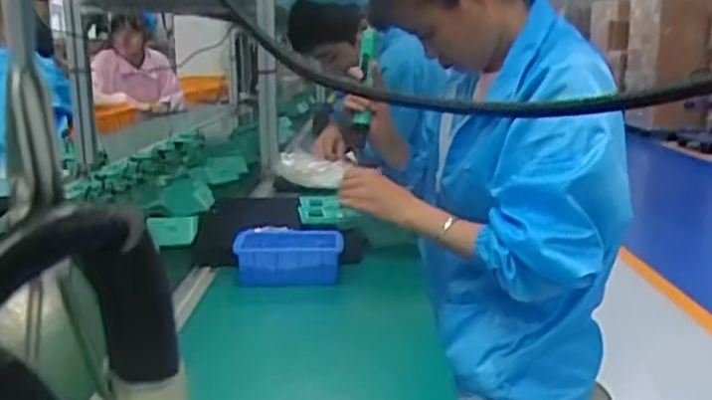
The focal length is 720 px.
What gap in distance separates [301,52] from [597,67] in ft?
2.812

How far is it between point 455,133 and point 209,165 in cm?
68.8

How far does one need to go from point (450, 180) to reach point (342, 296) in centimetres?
31.7

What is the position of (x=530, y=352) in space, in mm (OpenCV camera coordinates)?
(254, 222, 1050)

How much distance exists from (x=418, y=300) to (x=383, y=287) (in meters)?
0.057

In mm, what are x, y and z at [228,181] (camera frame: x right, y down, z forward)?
(-282, -41, 1591)

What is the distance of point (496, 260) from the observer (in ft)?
3.270

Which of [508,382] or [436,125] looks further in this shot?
[436,125]

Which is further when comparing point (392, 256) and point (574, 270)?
point (392, 256)

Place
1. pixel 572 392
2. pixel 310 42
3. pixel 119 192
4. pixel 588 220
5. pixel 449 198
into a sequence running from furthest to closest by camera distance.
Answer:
pixel 310 42 → pixel 119 192 → pixel 449 198 → pixel 572 392 → pixel 588 220

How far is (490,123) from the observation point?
1094 mm

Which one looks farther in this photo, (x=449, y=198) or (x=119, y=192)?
(x=119, y=192)

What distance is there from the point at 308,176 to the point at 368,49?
18.38 inches

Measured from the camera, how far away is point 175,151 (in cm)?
189.3

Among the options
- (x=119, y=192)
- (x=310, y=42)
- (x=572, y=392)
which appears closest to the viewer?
(x=572, y=392)

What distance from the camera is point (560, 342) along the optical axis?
3.461 feet

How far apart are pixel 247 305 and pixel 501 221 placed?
36.4 centimetres

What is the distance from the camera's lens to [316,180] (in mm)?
1654

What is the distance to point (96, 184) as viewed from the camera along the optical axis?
1.435 m

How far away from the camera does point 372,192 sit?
3.605 ft

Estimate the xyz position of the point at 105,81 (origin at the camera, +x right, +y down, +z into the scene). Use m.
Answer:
(-0.873, -0.415, 2.522)

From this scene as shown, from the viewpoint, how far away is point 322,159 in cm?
183.6

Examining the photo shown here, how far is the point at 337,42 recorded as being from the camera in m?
1.740
